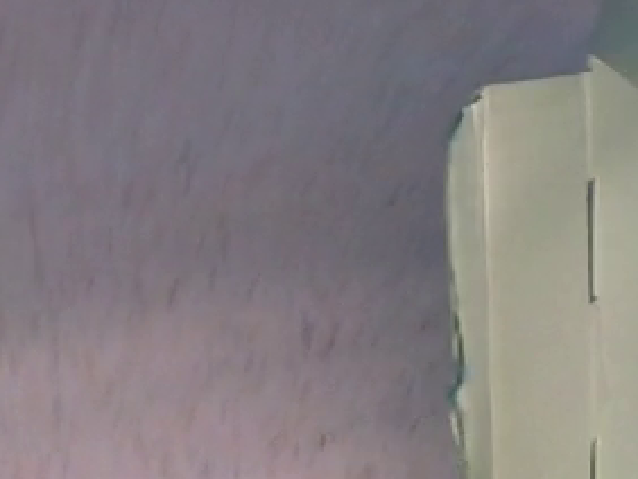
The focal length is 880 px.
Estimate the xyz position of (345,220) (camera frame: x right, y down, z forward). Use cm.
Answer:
(1.1, -0.7, 33.7)

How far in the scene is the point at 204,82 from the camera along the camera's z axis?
1.173 feet

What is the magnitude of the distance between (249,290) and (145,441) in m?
0.063

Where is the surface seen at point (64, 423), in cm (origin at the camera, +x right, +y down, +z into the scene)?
(-8.3, 6.2, 31.0)

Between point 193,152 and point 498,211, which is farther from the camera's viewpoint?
point 193,152

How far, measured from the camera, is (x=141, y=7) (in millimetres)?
369

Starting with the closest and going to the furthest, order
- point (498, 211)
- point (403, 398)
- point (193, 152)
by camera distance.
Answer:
point (498, 211) → point (403, 398) → point (193, 152)

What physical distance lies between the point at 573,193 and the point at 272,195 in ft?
0.756

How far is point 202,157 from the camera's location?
0.346 meters

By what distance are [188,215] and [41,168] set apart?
0.056 metres

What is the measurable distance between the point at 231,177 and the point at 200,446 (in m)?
0.100

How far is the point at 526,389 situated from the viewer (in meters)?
0.109

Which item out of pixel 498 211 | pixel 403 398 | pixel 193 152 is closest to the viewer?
pixel 498 211

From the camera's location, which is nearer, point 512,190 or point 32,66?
point 512,190

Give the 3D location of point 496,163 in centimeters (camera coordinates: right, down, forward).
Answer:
(2.0, -0.9, 9.9)

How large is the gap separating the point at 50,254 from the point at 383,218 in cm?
11.9

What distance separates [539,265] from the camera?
110mm

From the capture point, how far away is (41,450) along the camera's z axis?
12.10 inches

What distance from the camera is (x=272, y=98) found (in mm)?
355

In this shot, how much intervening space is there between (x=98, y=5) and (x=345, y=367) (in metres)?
0.175

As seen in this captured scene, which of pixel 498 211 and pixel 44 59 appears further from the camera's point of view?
pixel 44 59

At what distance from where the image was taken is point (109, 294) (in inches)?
12.86

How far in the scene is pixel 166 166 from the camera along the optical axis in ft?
1.130
